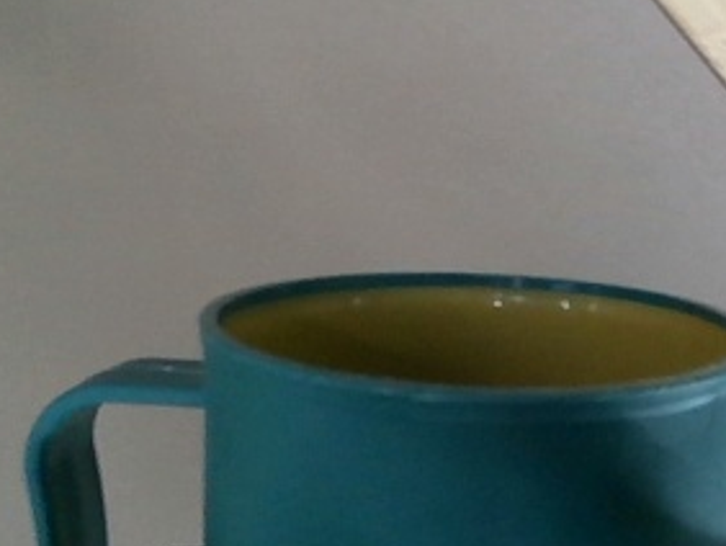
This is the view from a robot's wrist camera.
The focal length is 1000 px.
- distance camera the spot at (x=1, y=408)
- ~0.516 meters
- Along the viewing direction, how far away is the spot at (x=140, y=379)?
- ~0.150 meters
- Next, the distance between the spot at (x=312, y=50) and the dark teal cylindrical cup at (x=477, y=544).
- ~0.358 meters
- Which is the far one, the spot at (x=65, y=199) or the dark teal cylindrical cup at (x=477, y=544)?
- The spot at (x=65, y=199)
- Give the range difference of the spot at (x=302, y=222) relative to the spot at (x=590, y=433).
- ~0.374 meters
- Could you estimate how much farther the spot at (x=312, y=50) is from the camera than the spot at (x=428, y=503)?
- ~0.334 meters
